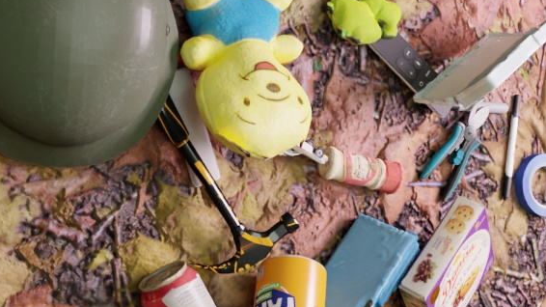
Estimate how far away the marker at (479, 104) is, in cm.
119.8
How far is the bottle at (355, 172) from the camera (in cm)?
108.4
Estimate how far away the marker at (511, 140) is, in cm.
124.6
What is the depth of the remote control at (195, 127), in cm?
97.6
